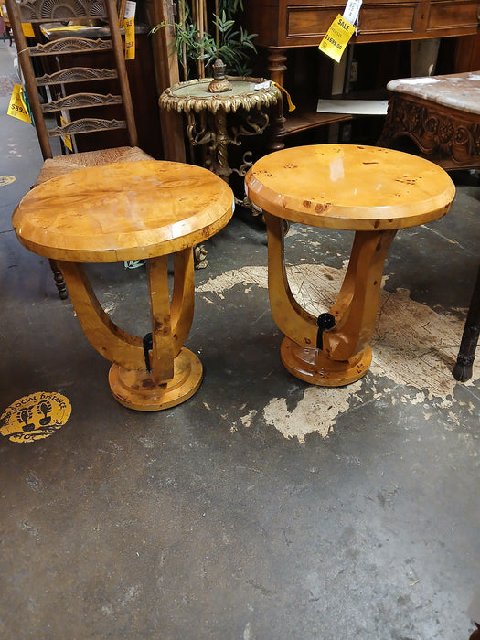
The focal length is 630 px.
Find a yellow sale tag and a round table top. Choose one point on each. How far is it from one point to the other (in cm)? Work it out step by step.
Yellow sale tag: pixel (336, 37), depth ~ 204.2 cm
Round table top: pixel (122, 211), depth ~ 126.7 cm
Offset across the image ~ 88.2 cm
Depth offset = 204.2 - 126.7 = 77.5 cm
Total distance = sqrt(offset across the image**2 + depth offset**2) = sqrt(88.2**2 + 77.5**2) = 117.4 cm
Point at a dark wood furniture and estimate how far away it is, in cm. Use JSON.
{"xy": [447, 148], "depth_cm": 171.2}
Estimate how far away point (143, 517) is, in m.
1.333
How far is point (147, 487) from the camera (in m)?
1.386
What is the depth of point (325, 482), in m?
1.387
